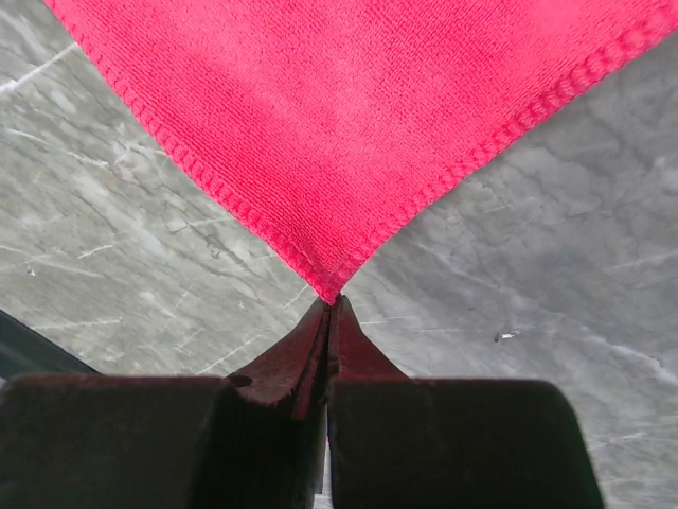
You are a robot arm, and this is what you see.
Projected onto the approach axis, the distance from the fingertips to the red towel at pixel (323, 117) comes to 0.031 meters.
